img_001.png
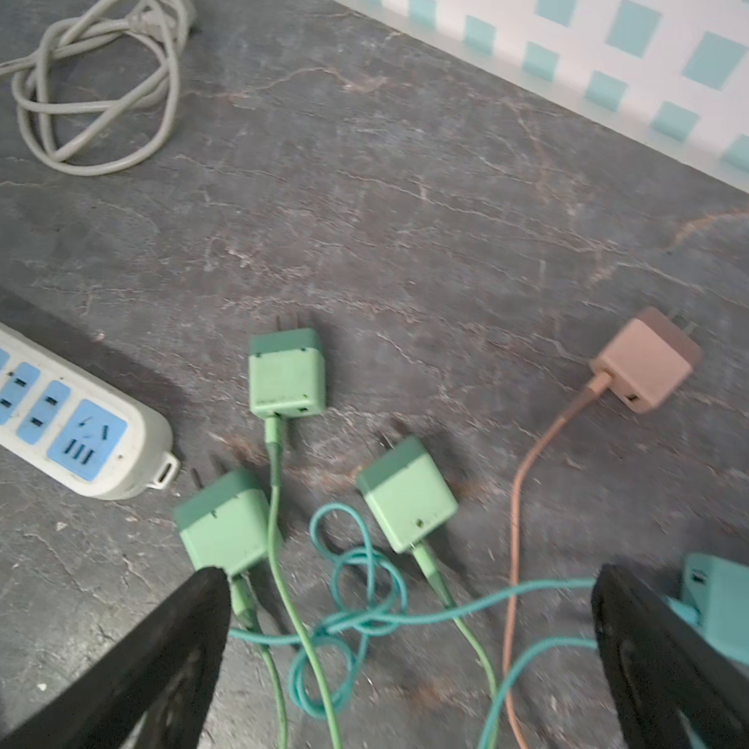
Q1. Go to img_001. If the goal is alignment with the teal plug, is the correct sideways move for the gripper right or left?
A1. right

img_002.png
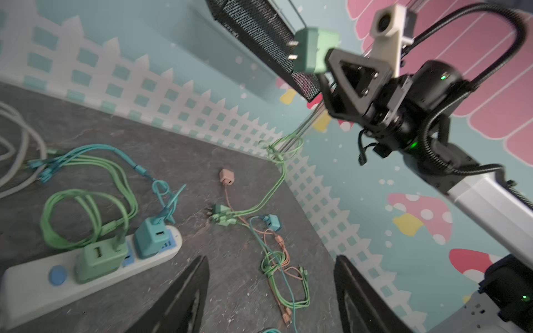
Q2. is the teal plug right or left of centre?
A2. left

